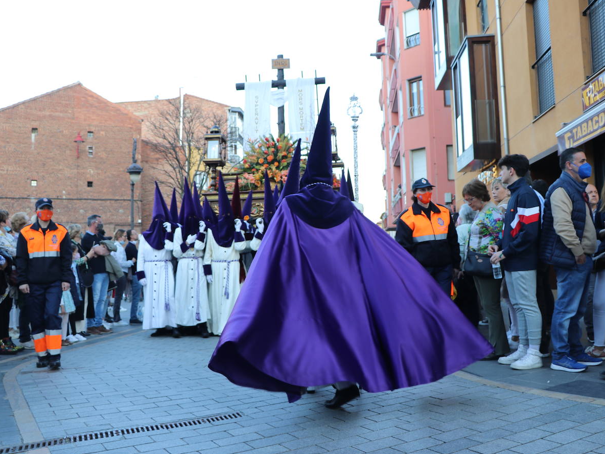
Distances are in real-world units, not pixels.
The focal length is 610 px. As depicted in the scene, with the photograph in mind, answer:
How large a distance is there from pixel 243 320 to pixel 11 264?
6.40 meters

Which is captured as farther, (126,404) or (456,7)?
(456,7)

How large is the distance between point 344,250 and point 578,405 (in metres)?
2.16

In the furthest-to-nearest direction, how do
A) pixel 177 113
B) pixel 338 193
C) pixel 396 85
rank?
pixel 177 113 > pixel 396 85 > pixel 338 193

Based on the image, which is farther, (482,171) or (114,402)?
(482,171)

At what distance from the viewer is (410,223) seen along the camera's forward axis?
23.6 ft

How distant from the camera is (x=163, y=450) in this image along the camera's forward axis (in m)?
4.02

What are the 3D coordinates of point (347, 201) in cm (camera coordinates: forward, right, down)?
(524, 39, -22)

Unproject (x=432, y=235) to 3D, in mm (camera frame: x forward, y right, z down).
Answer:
(7070, 1518, 105)

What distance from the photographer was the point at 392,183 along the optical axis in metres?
47.8

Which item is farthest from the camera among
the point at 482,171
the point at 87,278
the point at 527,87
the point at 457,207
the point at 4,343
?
the point at 457,207

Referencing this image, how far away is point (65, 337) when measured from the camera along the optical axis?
400 inches

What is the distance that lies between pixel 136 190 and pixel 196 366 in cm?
4732

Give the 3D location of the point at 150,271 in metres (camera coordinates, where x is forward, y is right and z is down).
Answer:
(11.11, -2.76, 0.82)

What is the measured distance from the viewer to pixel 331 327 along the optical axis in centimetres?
452

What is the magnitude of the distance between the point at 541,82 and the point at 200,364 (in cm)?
1002

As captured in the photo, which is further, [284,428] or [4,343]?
[4,343]

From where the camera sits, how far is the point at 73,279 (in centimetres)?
821

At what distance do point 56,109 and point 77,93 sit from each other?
7.17 ft

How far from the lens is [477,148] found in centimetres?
1584

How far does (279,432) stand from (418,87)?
31211mm

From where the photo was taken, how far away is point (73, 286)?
9.17m

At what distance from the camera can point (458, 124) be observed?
1809cm
